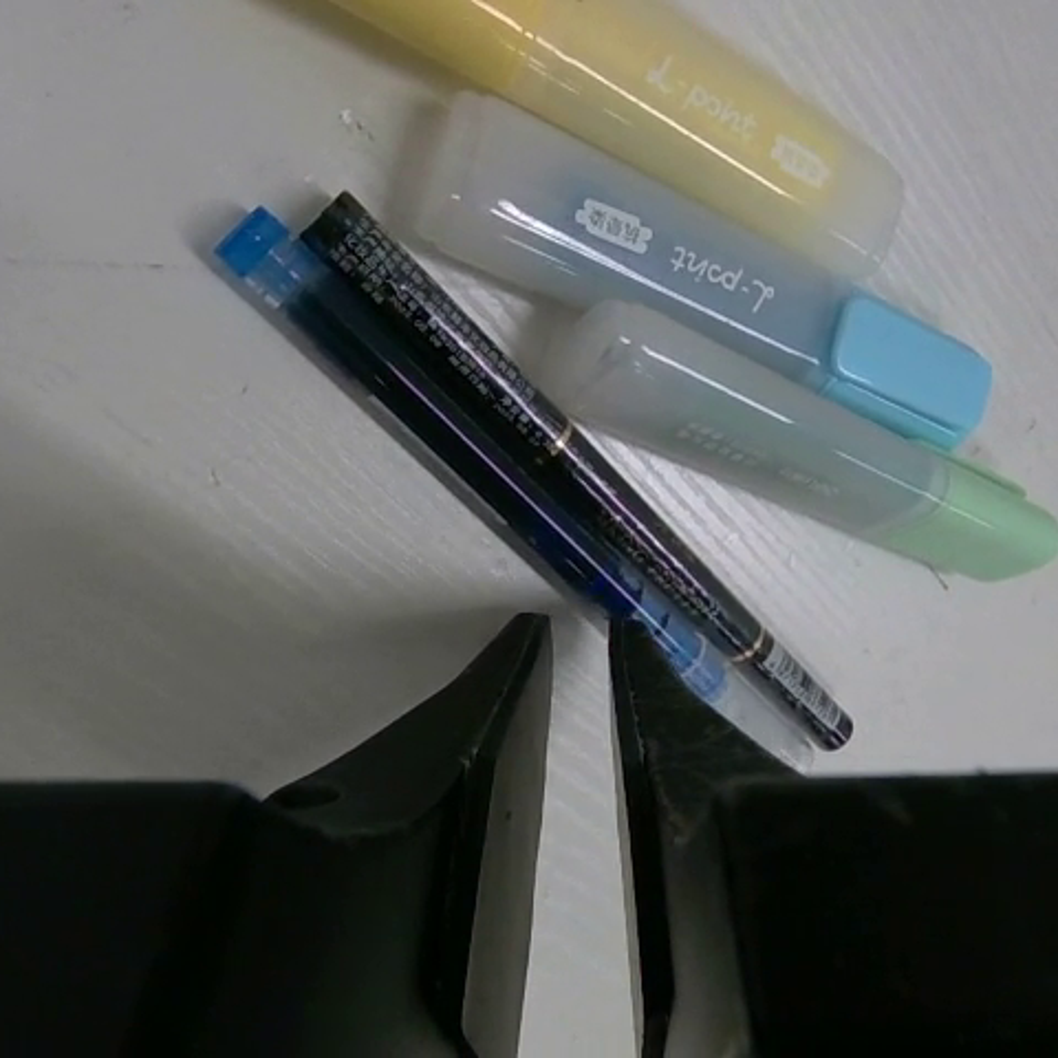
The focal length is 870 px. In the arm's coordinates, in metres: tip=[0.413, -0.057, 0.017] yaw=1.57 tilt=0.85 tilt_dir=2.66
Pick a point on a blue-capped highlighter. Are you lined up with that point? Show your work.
Blue-capped highlighter: pixel (519, 199)
Spot straight below the gripper: (566, 630)
Offset right in the image ≈ -0.013 m
Offset up in the image ≈ 0.069 m
Image right, in the arm's axes = (cos(yaw), sin(yaw)) = (cos(1.57), sin(1.57)) = (0.001, 1.000)
Image up, in the arm's axes = (-sin(yaw), cos(yaw)) = (-1.000, 0.001)
Move = offset right × image right + offset up × image up = -0.013 × (0.001, 1.000) + 0.069 × (-1.000, 0.001) = (-0.069, -0.013) m
New position = tip + move = (0.413, -0.057) + (-0.069, -0.013) = (0.344, -0.070) m
Distance to move = √((-0.069)² + (-0.013)²) = 0.070 m
Lined up (within 0.02 m)? 0.070 ≥ 0.02, so no
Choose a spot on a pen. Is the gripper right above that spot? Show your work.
Pen: pixel (455, 351)
Spot straight below the gripper: (566, 630)
Offset right in the image ≈ -0.022 m
Offset up in the image ≈ 0.048 m
Image right, in the arm's axes = (cos(yaw), sin(yaw)) = (cos(1.57), sin(1.57)) = (0.001, 1.000)
Image up, in the arm's axes = (-sin(yaw), cos(yaw)) = (-1.000, 0.001)
Move = offset right × image right + offset up × image up = -0.022 × (0.001, 1.000) + 0.048 × (-1.000, 0.001) = (-0.048, -0.022) m
New position = tip + move = (0.413, -0.057) + (-0.048, -0.022) = (0.365, -0.079) m
Distance to move = √((-0.048)² + (-0.022)²) = 0.053 m
Lined up (within 0.02 m)? 0.053 ≥ 0.02, so no
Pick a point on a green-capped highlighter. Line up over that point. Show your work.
Green-capped highlighter: pixel (631, 373)
Spot straight below the gripper: (566, 630)
Offset right in the image ≈ 0.003 m
Offset up in the image ≈ 0.045 m
Image right, in the arm's axes = (cos(yaw), sin(yaw)) = (cos(1.57), sin(1.57)) = (0.001, 1.000)
Image up, in the arm's axes = (-sin(yaw), cos(yaw)) = (-1.000, 0.001)
Move = offset right × image right + offset up × image up = 0.003 × (0.001, 1.000) + 0.045 × (-1.000, 0.001) = (-0.045, 0.003) m
New position = tip + move = (0.413, -0.057) + (-0.045, 0.003) = (0.368, -0.054) m
Distance to move = √((-0.045)² + 0.003²) = 0.045 m
Lined up before moving (within 0.02 m)? 0.045 ≥ 0.02, so no
